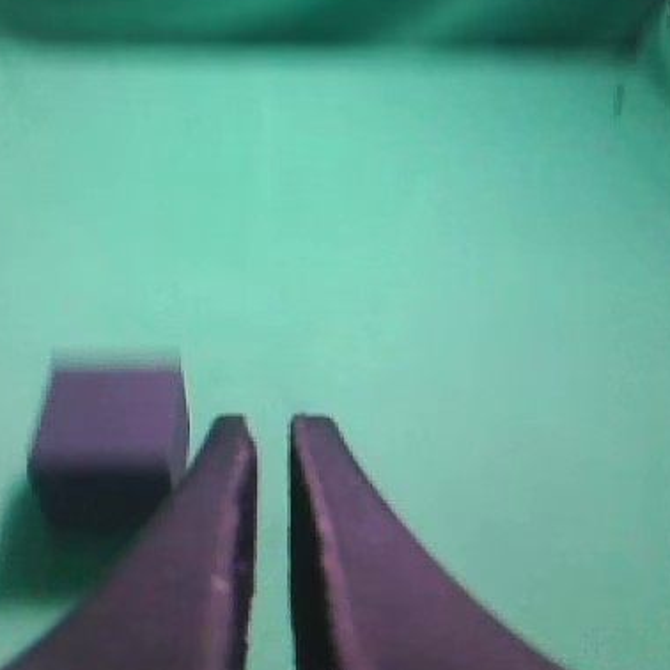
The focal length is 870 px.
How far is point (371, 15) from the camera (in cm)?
70.2
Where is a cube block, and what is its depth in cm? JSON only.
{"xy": [110, 444], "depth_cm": 33.4}
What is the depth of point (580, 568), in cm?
35.1
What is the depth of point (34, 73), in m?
0.69
